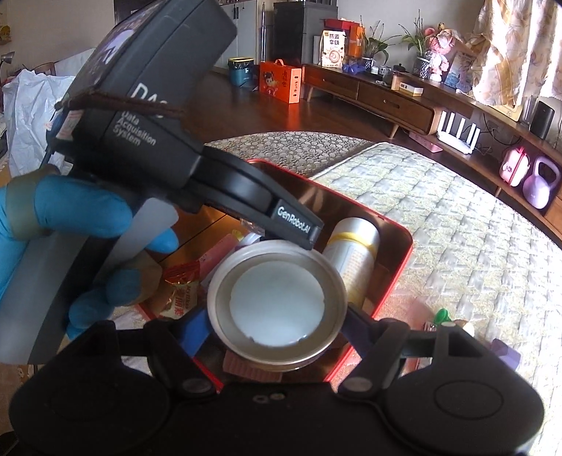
(1) How far into the scene is the round metal lid at [276, 308], counting from the camera? Use mm.
Solution: 125 millimetres
(2) Estimate the true distance between the point at [343, 327] and the round metal lid at [276, 308]. Use mm.
Solution: 33 millimetres
(3) What's the depth to the point at [478, 114]? Use mm.
Solution: 1234 millimetres
(4) If you measured from the camera, would the point at [127, 63] or the point at [248, 91] be closer?
Solution: The point at [127, 63]
(5) What is the Euclidean distance between the point at [248, 91] and the point at [332, 277]? Use mm.
Solution: 2637 millimetres
(6) Quick one: the point at [502, 291] or the point at [332, 277], which is farther out from the camera?
Solution: The point at [502, 291]
